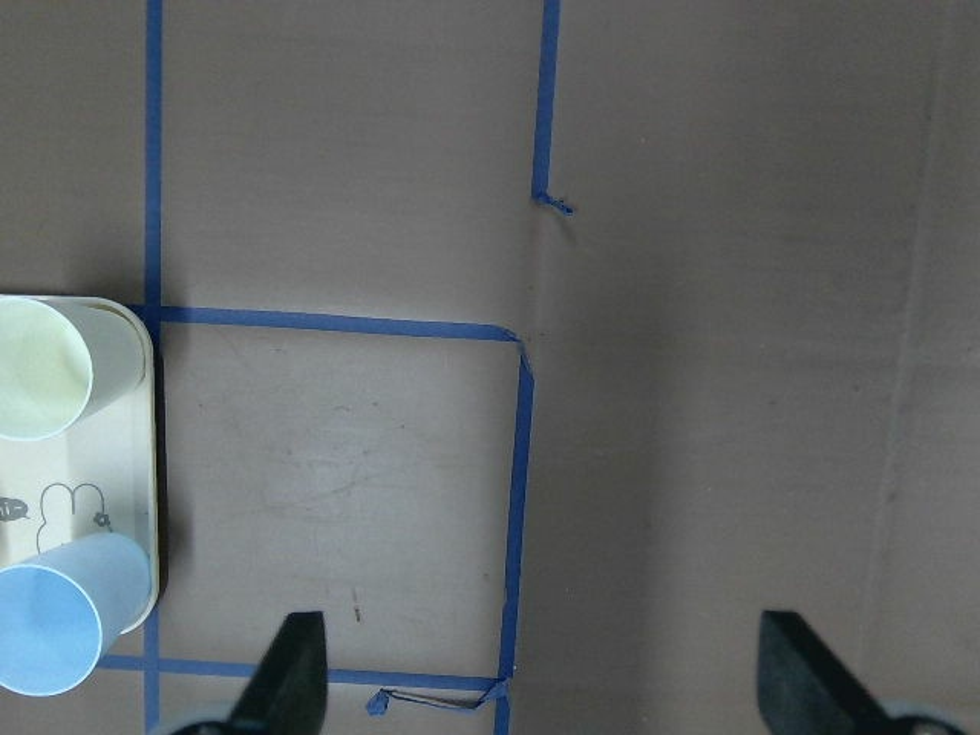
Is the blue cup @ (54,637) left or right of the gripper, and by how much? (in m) left 0.281m
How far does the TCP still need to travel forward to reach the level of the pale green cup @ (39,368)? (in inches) 11.7in
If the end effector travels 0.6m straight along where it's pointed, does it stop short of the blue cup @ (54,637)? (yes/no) no
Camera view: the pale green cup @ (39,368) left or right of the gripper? left
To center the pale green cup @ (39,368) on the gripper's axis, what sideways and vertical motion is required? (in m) left 0.305m, up 0.027m
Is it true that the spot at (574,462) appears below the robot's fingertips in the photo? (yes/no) no
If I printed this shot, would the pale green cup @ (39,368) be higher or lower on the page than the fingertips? higher
